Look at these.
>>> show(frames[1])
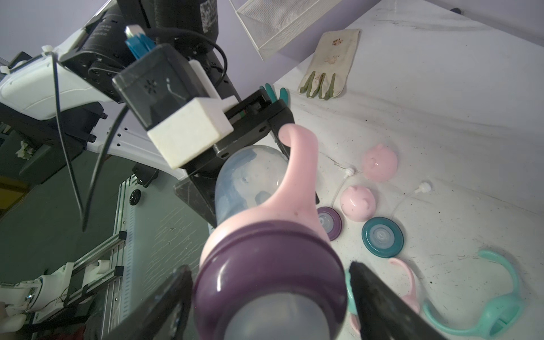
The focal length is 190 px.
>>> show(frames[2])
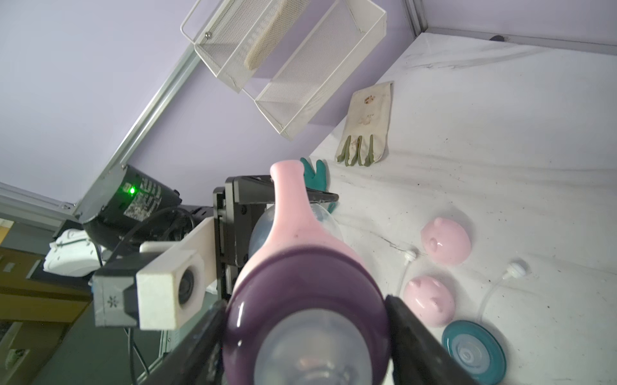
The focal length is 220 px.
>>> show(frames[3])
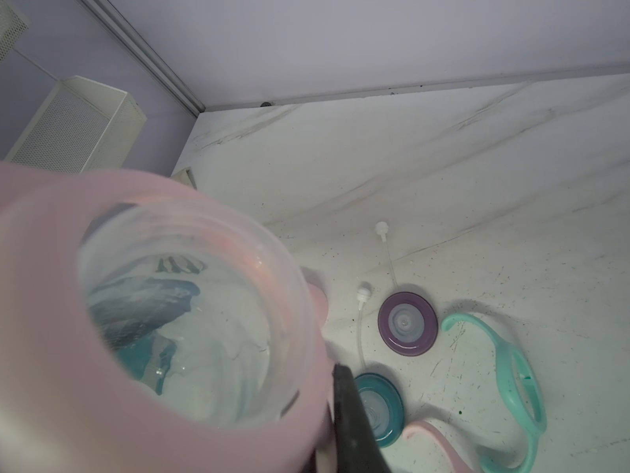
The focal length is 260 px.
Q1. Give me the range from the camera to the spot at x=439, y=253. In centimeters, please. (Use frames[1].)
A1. 32.5 centimetres

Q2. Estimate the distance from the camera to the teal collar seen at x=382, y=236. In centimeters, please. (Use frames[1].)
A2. 34.5 centimetres

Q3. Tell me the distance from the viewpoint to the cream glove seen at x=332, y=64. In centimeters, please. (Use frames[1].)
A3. 58.5 centimetres

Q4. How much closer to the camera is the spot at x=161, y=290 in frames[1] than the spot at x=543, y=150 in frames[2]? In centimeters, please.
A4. 26.2 centimetres

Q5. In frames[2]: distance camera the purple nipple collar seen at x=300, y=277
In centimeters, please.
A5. 7.9 centimetres

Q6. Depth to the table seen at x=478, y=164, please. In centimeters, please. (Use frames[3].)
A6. 35.8 centimetres

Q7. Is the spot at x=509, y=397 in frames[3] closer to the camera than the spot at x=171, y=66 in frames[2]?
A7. Yes

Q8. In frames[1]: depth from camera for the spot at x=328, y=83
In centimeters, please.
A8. 56.3 centimetres

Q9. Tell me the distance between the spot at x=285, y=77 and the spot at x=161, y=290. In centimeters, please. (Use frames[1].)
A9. 69.6 centimetres

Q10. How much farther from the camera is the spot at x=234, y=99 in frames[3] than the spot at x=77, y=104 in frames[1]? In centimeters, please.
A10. 39.7 centimetres

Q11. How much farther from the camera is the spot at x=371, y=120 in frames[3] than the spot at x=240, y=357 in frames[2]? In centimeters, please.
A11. 37.9 centimetres

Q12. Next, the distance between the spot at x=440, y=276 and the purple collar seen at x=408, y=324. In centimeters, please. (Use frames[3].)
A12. 7.2 centimetres

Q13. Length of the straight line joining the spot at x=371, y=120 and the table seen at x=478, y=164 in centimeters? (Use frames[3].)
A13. 18.8 centimetres

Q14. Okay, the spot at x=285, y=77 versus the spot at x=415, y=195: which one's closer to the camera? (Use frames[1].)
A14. The spot at x=415, y=195

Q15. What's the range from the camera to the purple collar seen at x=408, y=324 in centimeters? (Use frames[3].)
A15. 30.7 centimetres

